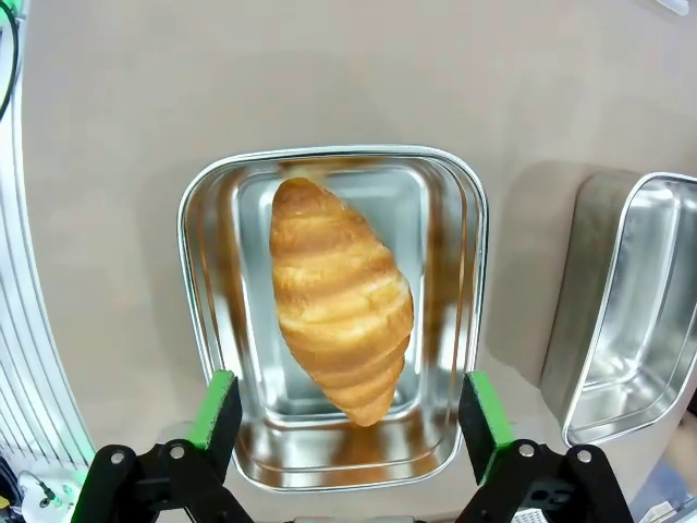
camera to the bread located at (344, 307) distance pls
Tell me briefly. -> Roughly 6.9 in from the viewpoint.
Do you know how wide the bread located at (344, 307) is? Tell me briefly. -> Somewhere near 2.5 in.
